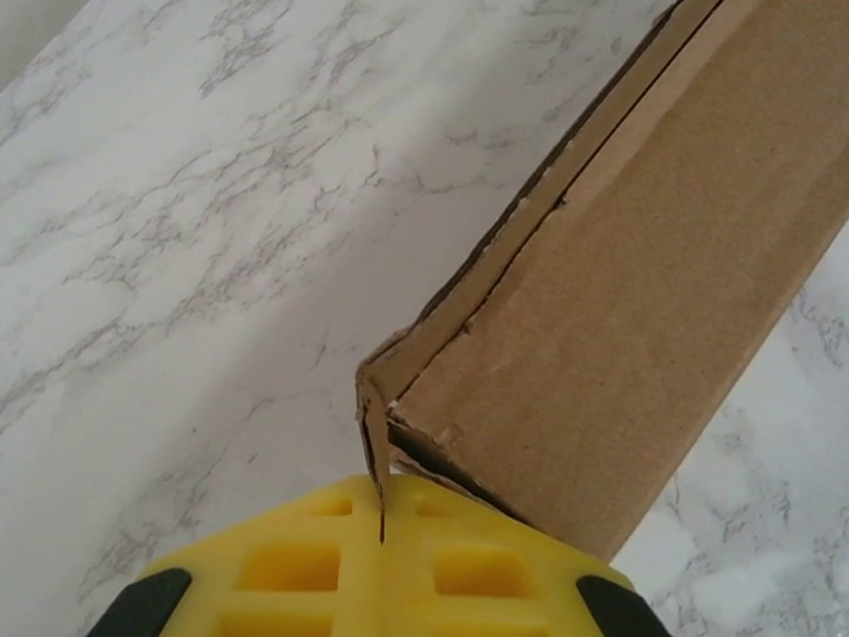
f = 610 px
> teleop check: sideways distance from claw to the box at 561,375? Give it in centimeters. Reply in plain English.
The left/right gap between the gripper fingers and the box at 561,375 measures 3.4 centimeters right.
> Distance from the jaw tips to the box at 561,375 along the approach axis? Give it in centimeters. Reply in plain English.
The approach depth from the fingertips to the box at 561,375 is about 3.0 centimeters.
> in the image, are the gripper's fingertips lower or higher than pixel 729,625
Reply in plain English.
The gripper's fingertips are higher in the image.
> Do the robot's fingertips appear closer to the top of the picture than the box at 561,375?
No.
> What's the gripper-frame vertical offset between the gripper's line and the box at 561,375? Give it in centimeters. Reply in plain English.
The TCP, moving up or down in the tool frame to center on the box at 561,375, needs to go 0.6 centimeters up.
